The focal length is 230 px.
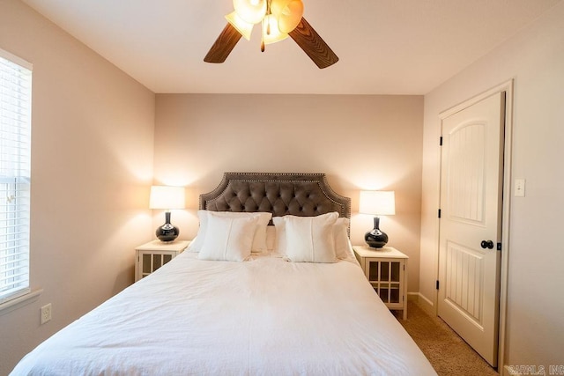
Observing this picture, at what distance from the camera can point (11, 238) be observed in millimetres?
1556

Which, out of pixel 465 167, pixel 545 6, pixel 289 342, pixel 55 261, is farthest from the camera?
pixel 465 167

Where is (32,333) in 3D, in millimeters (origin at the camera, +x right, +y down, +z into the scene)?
(-1762, 1025, 1652)

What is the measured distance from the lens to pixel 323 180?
2.83 meters

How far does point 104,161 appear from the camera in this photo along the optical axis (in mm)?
2271

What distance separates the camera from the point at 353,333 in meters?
1.09

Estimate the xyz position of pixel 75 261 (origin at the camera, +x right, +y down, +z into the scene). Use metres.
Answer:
(-1.75, 0.63, 1.98)

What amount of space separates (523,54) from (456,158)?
935 mm

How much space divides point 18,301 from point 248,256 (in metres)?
1.57

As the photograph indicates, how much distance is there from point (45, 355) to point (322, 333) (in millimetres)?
1154

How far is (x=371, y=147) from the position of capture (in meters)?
2.91

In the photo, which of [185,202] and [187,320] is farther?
[185,202]

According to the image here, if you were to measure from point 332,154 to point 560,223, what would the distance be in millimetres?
1949

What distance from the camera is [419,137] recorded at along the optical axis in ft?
9.46

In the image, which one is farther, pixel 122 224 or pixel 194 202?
pixel 194 202

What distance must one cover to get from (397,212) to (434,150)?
0.83 m

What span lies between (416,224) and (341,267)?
1465mm

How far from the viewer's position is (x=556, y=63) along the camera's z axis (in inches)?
58.1

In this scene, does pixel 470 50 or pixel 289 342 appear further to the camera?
pixel 470 50

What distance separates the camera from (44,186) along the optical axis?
67.6 inches

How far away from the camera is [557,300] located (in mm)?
1437

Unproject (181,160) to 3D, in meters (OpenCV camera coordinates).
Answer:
(-1.30, -0.35, 3.02)

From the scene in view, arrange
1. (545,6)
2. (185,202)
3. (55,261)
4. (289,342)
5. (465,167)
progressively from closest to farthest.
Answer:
(289,342)
(545,6)
(55,261)
(465,167)
(185,202)
